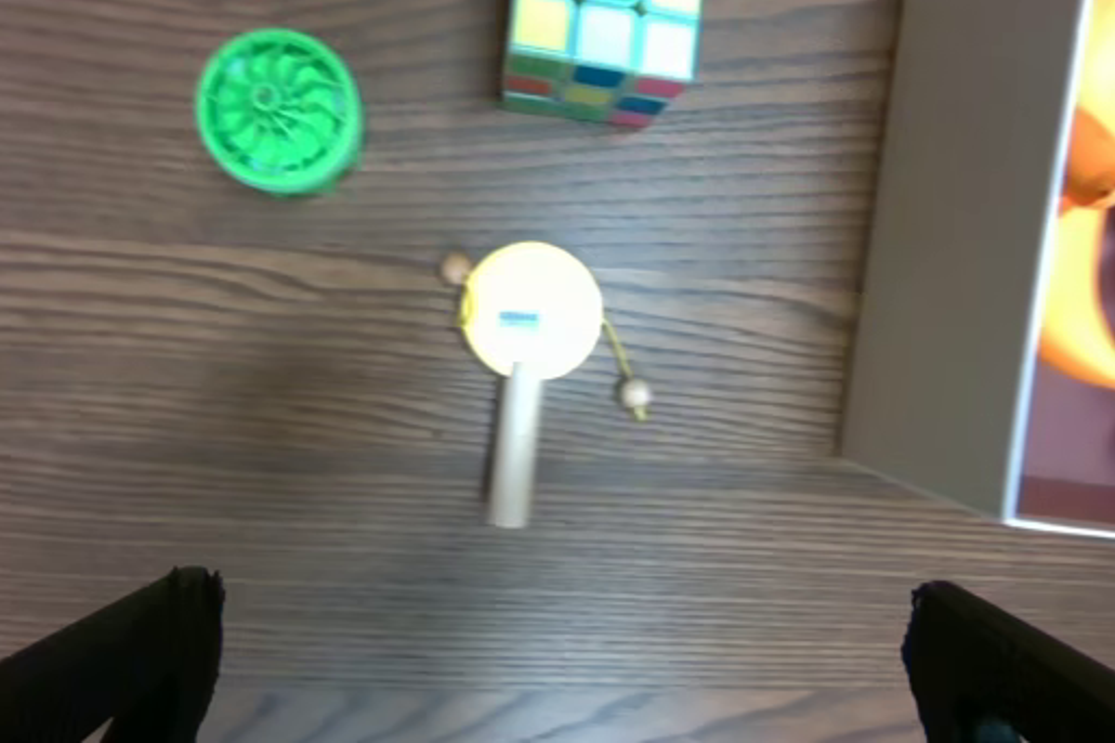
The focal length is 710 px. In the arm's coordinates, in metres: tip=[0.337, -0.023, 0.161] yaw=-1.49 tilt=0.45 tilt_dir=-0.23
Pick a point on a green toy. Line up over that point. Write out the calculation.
Green toy: pixel (278, 107)
Where the gripper would land: (500, 434)
Gap right in the picture ≈ -0.073 m
Gap up in the picture ≈ 0.108 m
Picture right, in the arm's axes = (cos(yaw), sin(yaw)) = (cos(-1.49), sin(-1.49)) = (0.081, -0.997)
Picture up, in the arm's axes = (-sin(yaw), cos(yaw)) = (0.997, 0.081)
Move = gap right × picture right + gap up × picture up = -0.073 × (0.081, -0.997) + 0.108 × (0.997, 0.081) = (0.102, 0.082) m
New position = tip + move = (0.337, -0.023) + (0.102, 0.082) = (0.439, 0.059) m
Length of the move = √(0.102² + 0.082²) = 0.131 m
Lined up to begin with (within 0.02 m)? 0.131 ≥ 0.02, so no
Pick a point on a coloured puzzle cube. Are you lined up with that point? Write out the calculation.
Coloured puzzle cube: pixel (605, 16)
Where the gripper would land: (500, 434)
Gap right in the picture ≈ 0.028 m
Gap up in the picture ≈ 0.129 m
Picture right, in the arm's axes = (cos(yaw), sin(yaw)) = (cos(-1.49), sin(-1.49)) = (0.081, -0.997)
Picture up, in the arm's axes = (-sin(yaw), cos(yaw)) = (0.997, 0.081)
Move = gap right × picture right + gap up × picture up = 0.028 × (0.081, -0.997) + 0.129 × (0.997, 0.081) = (0.131, -0.017) m
New position = tip + move = (0.337, -0.023) + (0.131, -0.017) = (0.468, -0.040) m
Length of the move = √(0.131² + (-0.017)²) = 0.132 m
Lined up (within 0.02 m)? 0.132 ≥ 0.02, so no
